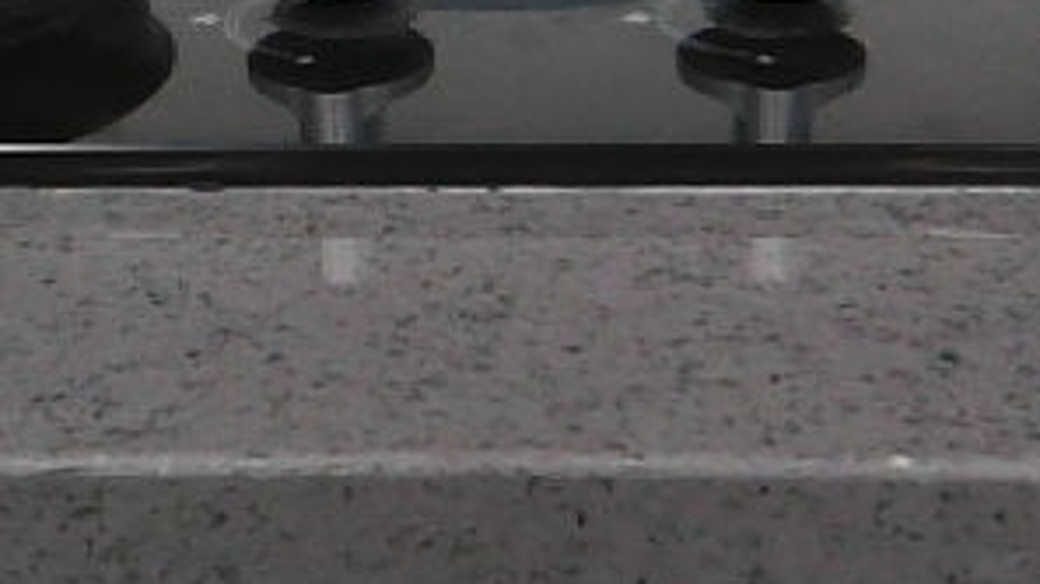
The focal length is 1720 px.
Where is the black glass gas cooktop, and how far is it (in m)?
(194, 12), 0.843 m
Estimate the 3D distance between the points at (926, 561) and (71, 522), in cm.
11.9
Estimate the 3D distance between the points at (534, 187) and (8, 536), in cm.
11.5
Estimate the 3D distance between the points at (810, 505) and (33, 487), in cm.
10.6
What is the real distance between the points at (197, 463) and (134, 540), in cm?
1.5
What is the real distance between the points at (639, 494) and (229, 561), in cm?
5.8
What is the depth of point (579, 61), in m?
0.854
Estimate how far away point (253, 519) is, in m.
0.238
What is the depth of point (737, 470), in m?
0.234
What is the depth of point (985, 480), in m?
0.234
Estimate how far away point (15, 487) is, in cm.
23.6
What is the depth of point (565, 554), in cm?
23.9
